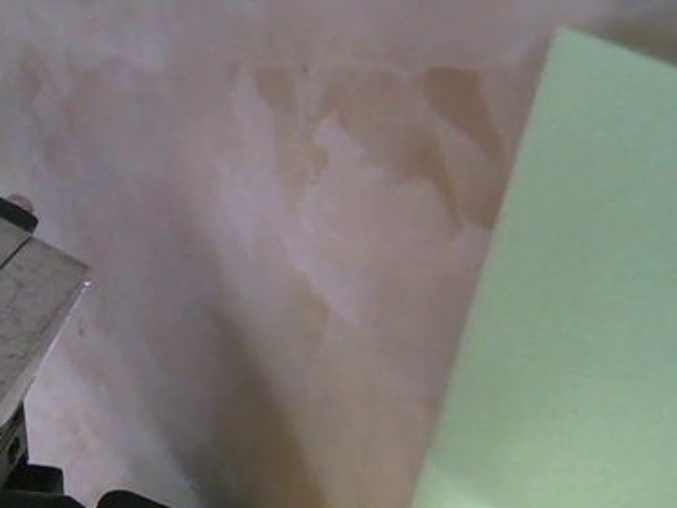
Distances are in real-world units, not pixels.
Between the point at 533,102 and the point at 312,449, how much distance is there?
0.260 ft

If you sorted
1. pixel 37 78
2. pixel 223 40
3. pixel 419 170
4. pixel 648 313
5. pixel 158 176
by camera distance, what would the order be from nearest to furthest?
pixel 648 313 < pixel 419 170 < pixel 223 40 < pixel 158 176 < pixel 37 78

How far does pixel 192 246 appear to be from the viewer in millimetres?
148

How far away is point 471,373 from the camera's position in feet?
0.334

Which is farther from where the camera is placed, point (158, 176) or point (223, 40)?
point (158, 176)

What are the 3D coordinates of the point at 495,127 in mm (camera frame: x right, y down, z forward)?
(20, -16, 90)

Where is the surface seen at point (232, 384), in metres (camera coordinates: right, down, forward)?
(-0.022, 0.027, 0.150)

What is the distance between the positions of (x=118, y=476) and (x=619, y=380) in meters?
0.163

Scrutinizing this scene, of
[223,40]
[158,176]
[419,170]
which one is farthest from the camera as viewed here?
[158,176]

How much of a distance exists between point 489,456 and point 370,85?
0.187 feet

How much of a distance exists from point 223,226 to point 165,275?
0.090 ft

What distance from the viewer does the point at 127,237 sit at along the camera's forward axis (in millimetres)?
168

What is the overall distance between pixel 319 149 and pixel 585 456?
6.1cm

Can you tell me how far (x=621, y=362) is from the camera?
0.276ft

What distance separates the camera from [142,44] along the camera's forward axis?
0.145 metres

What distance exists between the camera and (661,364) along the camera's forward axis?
0.264 feet

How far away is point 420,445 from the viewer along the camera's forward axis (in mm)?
113

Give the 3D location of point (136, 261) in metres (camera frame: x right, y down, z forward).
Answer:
(-0.046, 0.002, 0.167)

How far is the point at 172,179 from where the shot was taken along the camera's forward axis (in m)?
0.148

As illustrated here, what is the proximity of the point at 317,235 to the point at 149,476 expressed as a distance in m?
0.107

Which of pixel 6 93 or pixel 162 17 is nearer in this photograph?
pixel 162 17

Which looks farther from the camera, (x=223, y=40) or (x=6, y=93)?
(x=6, y=93)

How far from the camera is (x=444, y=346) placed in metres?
0.105
